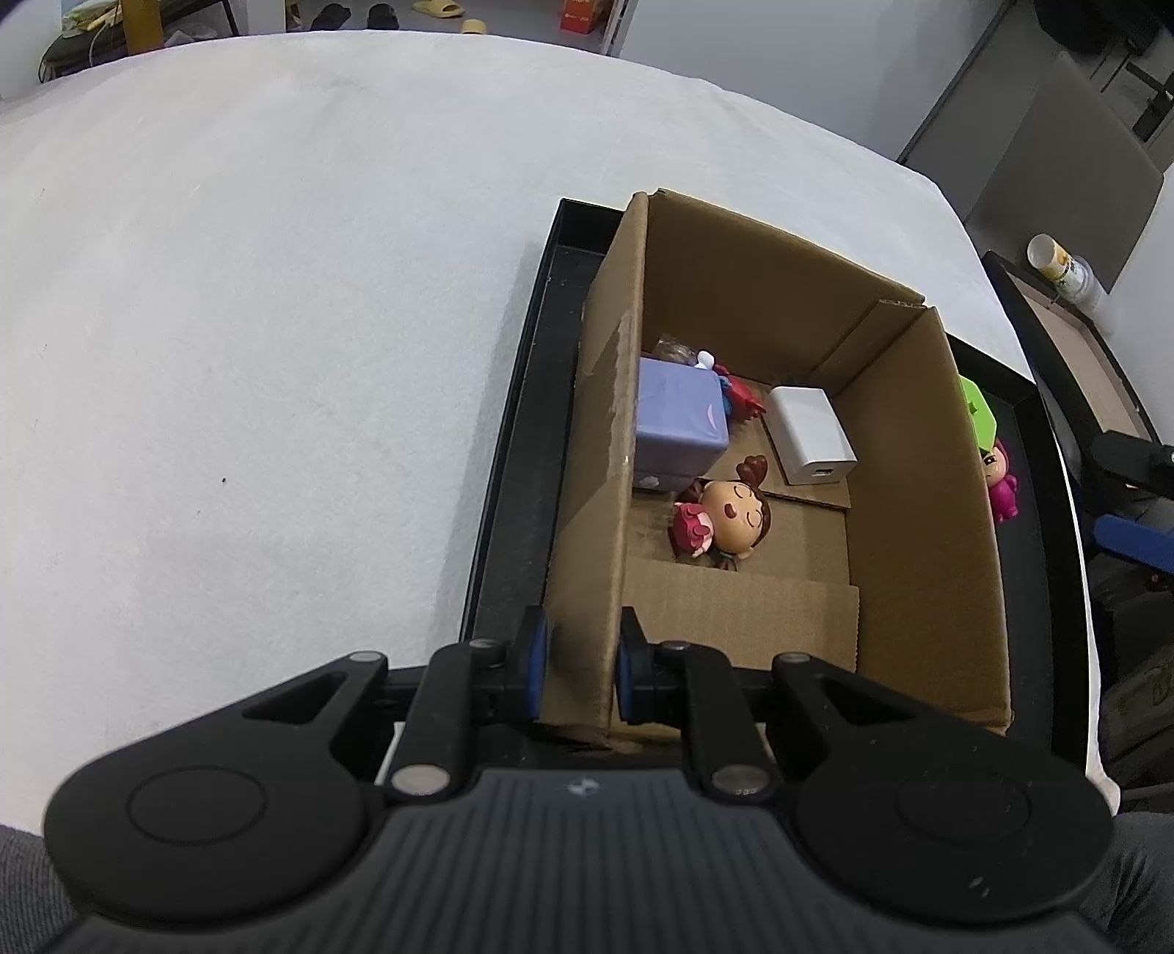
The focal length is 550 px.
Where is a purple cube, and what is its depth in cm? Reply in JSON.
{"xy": [682, 435], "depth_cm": 18.9}
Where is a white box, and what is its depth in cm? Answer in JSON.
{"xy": [805, 428], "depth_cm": 23.5}
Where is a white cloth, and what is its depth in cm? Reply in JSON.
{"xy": [271, 253], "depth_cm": 25.2}
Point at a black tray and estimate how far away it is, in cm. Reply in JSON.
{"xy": [519, 518], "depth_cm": 21.6}
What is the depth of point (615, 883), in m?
0.042
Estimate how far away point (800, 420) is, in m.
0.237
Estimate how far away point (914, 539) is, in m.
0.197
